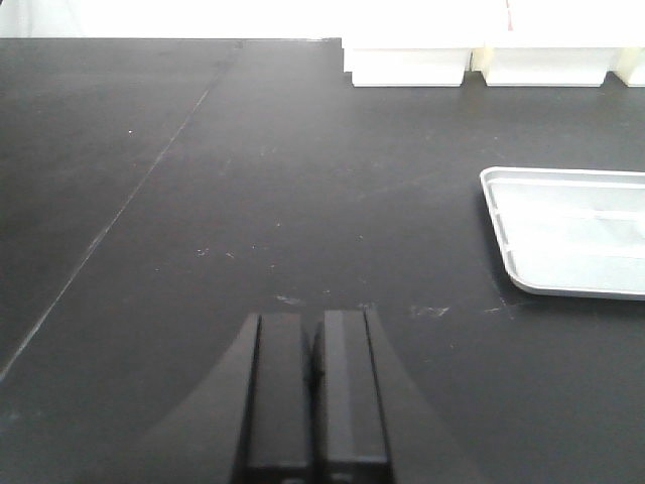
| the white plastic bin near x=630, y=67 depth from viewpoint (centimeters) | 57.6 |
